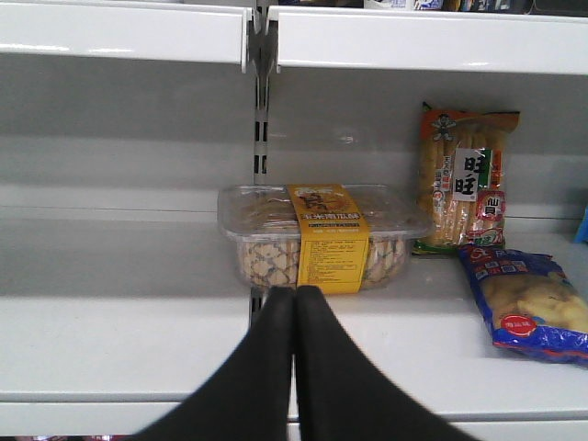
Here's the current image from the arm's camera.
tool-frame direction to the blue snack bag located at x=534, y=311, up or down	down
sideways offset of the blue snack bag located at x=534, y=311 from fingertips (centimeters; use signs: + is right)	+23.4
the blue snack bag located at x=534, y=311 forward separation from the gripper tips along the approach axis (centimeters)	27.1
